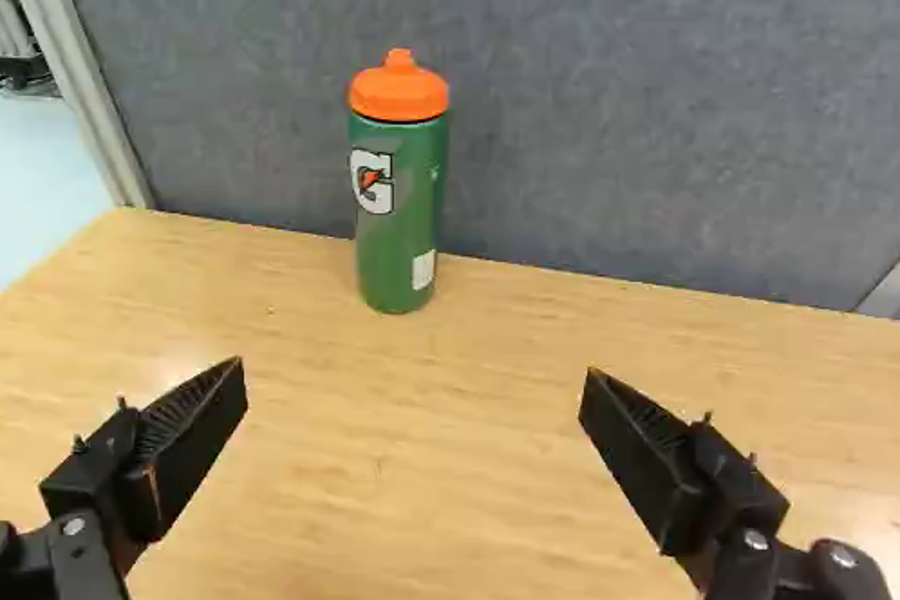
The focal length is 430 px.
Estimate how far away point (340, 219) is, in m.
0.504
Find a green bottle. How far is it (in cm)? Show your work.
Position in the image: (398, 210)
Edge pixels: (398, 47), (398, 313)
Size in the image = 313 - 47 = 266 px
True size ~ 21.7 cm
Depth = focal length * true size / size in the image = 430 * 21.7 / 266 = 35.1 cm
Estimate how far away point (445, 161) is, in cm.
33.0
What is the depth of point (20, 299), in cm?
40.3
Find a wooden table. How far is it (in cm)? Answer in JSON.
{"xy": [360, 496], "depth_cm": 28.4}
